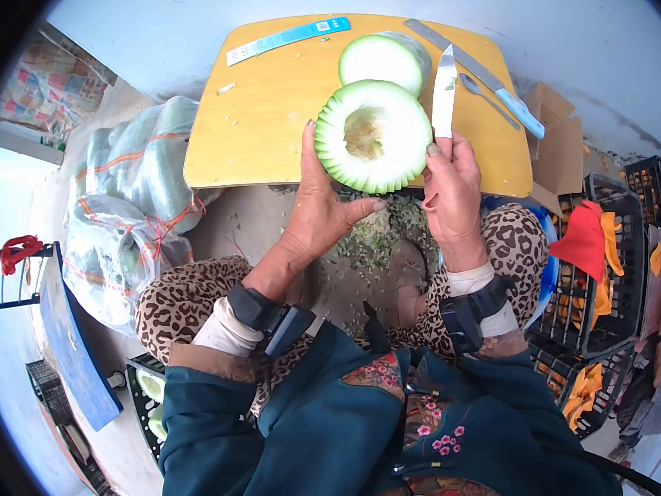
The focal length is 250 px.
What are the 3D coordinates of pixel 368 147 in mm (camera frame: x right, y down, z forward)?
(46, -128, 302)

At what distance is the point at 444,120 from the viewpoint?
23.2 cm

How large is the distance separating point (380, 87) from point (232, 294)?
0.874 feet

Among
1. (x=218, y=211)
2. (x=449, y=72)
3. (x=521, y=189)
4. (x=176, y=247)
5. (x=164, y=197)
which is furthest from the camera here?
(x=218, y=211)

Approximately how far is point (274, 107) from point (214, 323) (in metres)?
0.33

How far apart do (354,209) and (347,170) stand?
45mm

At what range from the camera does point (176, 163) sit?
0.46 m

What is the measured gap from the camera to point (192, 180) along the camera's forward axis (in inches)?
14.42

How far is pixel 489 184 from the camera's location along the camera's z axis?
0.33 m

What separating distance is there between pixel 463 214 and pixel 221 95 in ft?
1.42

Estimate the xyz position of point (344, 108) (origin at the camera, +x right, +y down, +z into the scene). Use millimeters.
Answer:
(11, -141, 229)

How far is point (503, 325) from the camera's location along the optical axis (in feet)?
0.77

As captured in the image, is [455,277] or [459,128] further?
[459,128]

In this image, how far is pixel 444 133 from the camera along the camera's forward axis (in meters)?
0.24

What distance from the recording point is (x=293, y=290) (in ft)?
1.80

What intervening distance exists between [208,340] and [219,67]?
480mm

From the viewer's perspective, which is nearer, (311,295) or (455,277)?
(455,277)

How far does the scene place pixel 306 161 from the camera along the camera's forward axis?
25.6 cm

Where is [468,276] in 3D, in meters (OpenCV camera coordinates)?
(0.147, 0.030, 0.241)

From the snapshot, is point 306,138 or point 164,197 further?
point 164,197

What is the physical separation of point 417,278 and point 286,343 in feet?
1.28

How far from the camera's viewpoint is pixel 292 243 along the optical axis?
0.26m

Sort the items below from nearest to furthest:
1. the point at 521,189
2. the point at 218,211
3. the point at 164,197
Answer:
the point at 521,189 < the point at 164,197 < the point at 218,211
